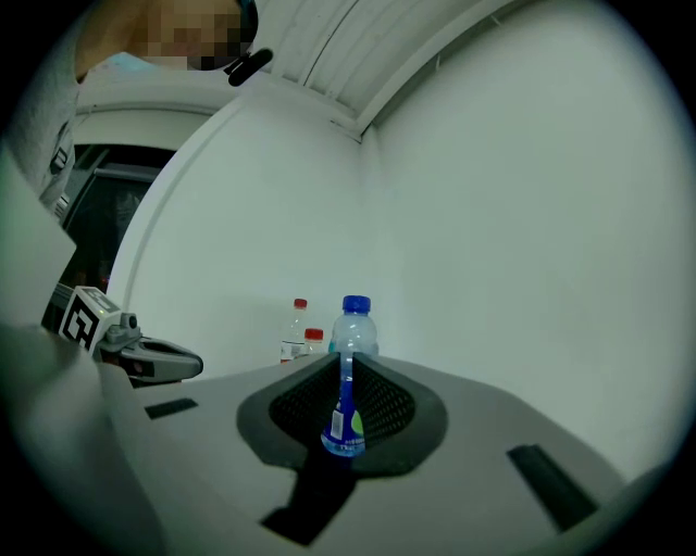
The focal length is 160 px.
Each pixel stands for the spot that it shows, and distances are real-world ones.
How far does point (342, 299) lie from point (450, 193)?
23.84 inches

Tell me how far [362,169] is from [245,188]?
76.0 cm

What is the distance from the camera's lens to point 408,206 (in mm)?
680

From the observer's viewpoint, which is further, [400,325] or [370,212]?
[370,212]

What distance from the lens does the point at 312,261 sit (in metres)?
0.686

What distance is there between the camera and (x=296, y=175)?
2.478 feet

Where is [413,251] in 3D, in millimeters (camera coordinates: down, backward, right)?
(-95, -616, 260)

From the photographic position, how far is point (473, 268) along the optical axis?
16.44 inches

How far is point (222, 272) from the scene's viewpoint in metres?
0.493

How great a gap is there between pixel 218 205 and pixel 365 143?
1.127 m

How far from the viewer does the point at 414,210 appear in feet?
2.119

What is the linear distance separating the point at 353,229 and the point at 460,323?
64.9 centimetres

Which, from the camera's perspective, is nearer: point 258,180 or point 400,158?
point 258,180

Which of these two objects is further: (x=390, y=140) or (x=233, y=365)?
(x=390, y=140)

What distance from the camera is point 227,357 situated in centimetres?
43.4

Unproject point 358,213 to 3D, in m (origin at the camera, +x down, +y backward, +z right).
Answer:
(-0.354, -0.898, 0.061)

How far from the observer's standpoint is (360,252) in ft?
2.717

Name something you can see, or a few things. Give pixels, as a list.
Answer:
- blue bottle [350,323]
